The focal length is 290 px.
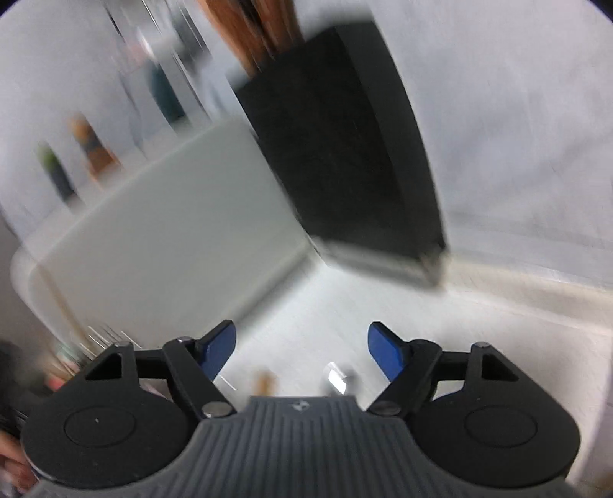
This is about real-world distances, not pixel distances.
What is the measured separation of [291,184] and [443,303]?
0.221 metres

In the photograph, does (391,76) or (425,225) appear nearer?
(391,76)

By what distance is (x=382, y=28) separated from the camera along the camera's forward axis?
0.545 ft

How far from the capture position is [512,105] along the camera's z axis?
14.0 cm

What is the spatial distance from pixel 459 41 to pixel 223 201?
314mm

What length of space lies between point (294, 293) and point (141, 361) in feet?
1.187

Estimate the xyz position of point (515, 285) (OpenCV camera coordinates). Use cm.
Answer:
(20.9, 2.7, 22.4)

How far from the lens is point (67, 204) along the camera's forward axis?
0.899 feet

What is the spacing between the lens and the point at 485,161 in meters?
0.190

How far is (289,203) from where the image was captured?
41.5 cm

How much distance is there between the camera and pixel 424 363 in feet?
0.249

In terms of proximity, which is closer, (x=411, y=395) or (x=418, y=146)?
(x=411, y=395)

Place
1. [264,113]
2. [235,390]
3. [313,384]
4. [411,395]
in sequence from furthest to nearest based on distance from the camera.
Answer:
[235,390]
[313,384]
[264,113]
[411,395]

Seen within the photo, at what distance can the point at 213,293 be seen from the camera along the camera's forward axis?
0.367m

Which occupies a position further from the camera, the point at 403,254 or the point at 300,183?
the point at 300,183

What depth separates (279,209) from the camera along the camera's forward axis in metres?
0.407

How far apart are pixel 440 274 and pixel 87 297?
39.0 centimetres

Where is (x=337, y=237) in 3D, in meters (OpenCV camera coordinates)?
(0.040, -0.024, 0.332)

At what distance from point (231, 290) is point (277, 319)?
0.257 feet

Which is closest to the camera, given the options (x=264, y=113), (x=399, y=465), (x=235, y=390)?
(x=399, y=465)

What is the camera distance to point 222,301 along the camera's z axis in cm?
37.7

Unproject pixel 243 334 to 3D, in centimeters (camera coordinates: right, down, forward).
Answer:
(-8.8, 11.4, 40.9)

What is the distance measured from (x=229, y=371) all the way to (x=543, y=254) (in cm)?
39.3
